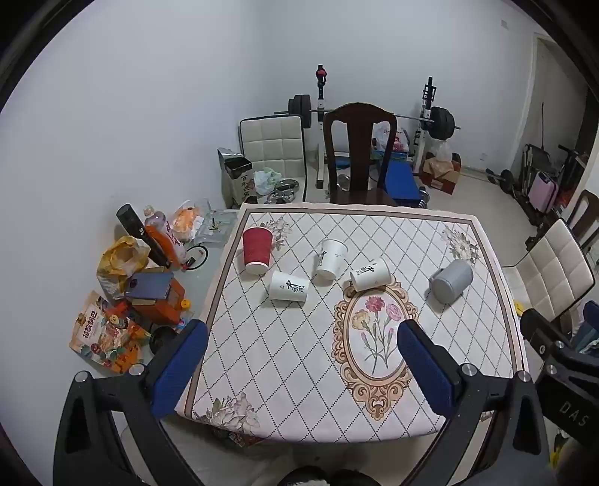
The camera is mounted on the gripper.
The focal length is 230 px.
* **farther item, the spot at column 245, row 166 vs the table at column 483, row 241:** The spot at column 245, row 166.
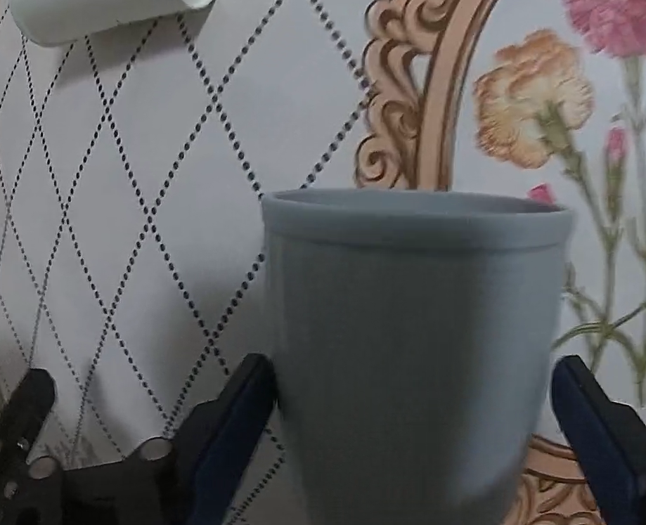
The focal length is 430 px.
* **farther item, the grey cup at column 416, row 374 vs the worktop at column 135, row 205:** The worktop.
